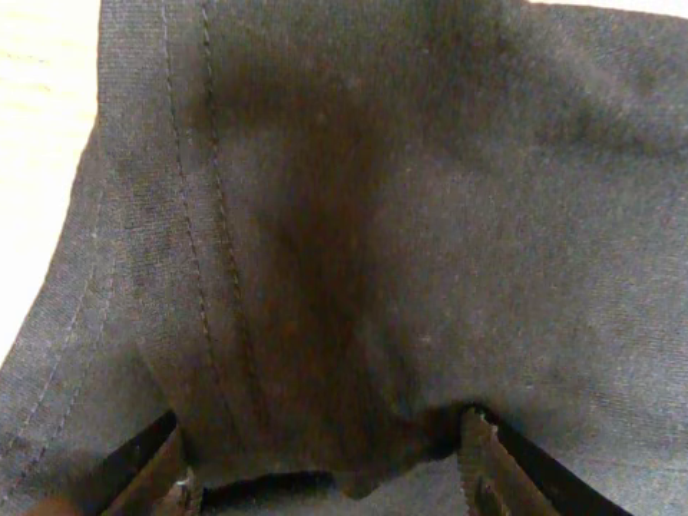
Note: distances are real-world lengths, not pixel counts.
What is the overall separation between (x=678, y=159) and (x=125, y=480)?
0.111m

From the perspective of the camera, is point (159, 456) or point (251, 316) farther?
point (251, 316)

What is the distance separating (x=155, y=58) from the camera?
0.090 meters

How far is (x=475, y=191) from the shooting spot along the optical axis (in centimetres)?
9.4

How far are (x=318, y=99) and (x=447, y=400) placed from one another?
6.7 centimetres

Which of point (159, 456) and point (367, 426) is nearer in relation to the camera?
point (159, 456)

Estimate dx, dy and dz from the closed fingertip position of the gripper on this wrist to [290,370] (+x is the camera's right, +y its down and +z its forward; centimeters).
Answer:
(-0.9, -1.0, 0.3)

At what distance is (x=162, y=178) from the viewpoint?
0.092m

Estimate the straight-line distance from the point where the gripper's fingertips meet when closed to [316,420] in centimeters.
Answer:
0.6

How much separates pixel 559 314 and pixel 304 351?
5.3 centimetres

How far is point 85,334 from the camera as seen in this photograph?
0.331 ft

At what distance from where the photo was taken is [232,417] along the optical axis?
98 millimetres

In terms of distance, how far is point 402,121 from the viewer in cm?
9.3

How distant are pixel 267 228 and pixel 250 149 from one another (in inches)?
0.63

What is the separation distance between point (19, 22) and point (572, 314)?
0.130 meters

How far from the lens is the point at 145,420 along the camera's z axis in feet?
0.332

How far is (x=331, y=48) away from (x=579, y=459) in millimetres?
99

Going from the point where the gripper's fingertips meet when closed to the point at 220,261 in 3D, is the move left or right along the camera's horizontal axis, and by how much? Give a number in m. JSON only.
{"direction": "left", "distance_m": 0.023}

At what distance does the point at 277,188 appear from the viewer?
0.306 feet

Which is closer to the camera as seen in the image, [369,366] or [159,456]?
[159,456]

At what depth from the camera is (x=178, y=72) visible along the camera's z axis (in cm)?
9.0

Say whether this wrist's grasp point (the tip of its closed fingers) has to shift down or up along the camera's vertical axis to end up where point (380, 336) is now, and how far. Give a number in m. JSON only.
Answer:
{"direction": "up", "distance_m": 0.018}

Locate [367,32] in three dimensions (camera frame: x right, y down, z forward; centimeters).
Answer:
(0.4, -4.3, 8.9)

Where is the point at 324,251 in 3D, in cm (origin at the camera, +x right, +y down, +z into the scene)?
(-0.4, -0.1, 9.7)

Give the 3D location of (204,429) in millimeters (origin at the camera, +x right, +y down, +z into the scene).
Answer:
(-30, 36, 98)
